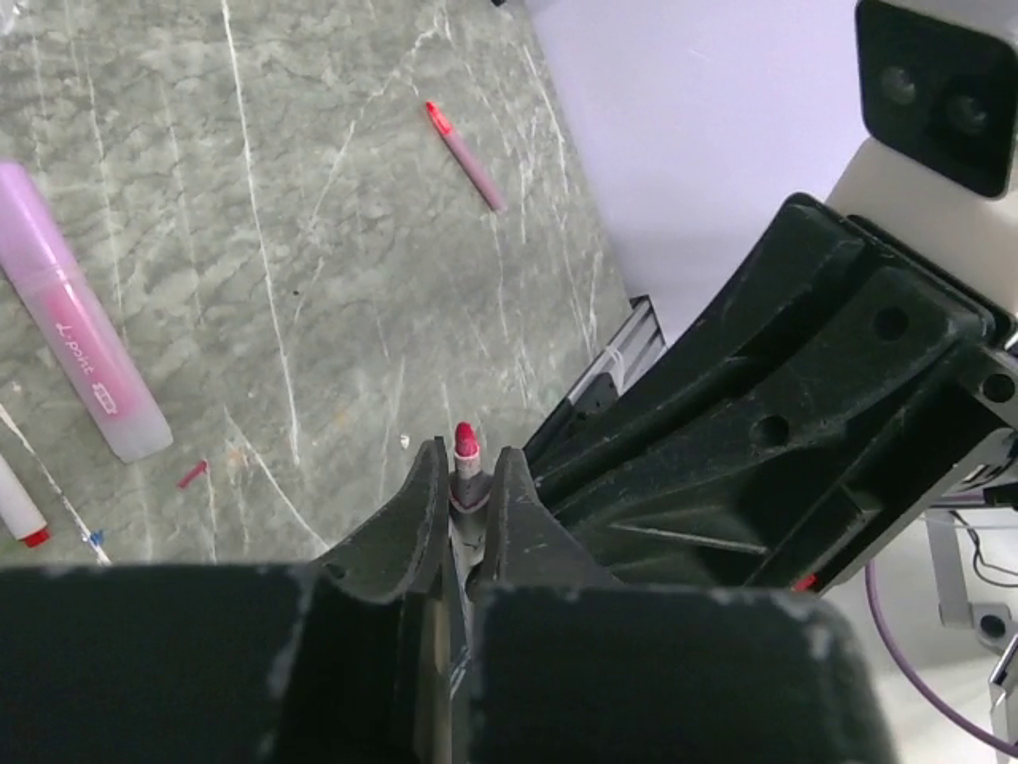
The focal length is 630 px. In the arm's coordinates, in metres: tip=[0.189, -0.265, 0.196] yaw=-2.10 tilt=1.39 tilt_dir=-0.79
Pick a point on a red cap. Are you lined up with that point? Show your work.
Red cap: pixel (40, 537)
Going straight down, the gripper lands at: (120, 523)
Offset right in the picture ≈ -0.028 m
Offset up in the picture ≈ -0.008 m
Picture right, in the arm's axes = (cos(yaw), sin(yaw)) = (cos(-2.10), sin(-2.10)) = (-0.505, -0.863)
Picture up, in the arm's axes = (-sin(yaw), cos(yaw)) = (0.863, -0.505)
Move = offset right × picture right + offset up × picture up = -0.028 × (-0.505, -0.863) + (-0.008) × (0.863, -0.505) = (0.007, 0.028) m
Target = tip + move = (0.189, -0.265) + (0.007, 0.028) = (0.196, -0.237) m
Distance to move = √(0.007² + 0.028²) = 0.029 m
Lined up (within 0.02 m)? 0.029 ≥ 0.02, so no
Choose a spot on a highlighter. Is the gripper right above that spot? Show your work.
Highlighter: pixel (37, 261)
Going straight down, the gripper lands at: (120, 523)
Offset right in the picture ≈ -0.059 m
Offset up in the picture ≈ 0.085 m
Picture right, in the arm's axes = (cos(yaw), sin(yaw)) = (cos(-2.10), sin(-2.10)) = (-0.505, -0.863)
Picture up, in the arm's axes = (-sin(yaw), cos(yaw)) = (0.863, -0.505)
Move = offset right × picture right + offset up × picture up = -0.059 × (-0.505, -0.863) + 0.085 × (0.863, -0.505) = (0.103, 0.008) m
Target = tip + move = (0.189, -0.265) + (0.103, 0.008) = (0.292, -0.257) m
Distance to move = √(0.103² + 0.008²) = 0.103 m
Lined up (within 0.02 m)? 0.103 ≥ 0.02, so no
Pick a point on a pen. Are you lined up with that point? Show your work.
Pen: pixel (479, 175)
Going straight down, the gripper lands at: (120, 523)
Offset right in the picture ≈ 0.202 m
Offset up in the picture ≈ 0.307 m
Picture right, in the arm's axes = (cos(yaw), sin(yaw)) = (cos(-2.10), sin(-2.10)) = (-0.505, -0.863)
Picture up, in the arm's axes = (-sin(yaw), cos(yaw)) = (0.863, -0.505)
Move = offset right × picture right + offset up × picture up = 0.202 × (-0.505, -0.863) + 0.307 × (0.863, -0.505) = (0.163, -0.329) m
Target = tip + move = (0.189, -0.265) + (0.163, -0.329) = (0.352, -0.594) m
Distance to move = √(0.163² + (-0.329)²) = 0.367 m
Lined up (within 0.02 m)? 0.367 ≥ 0.02, so no
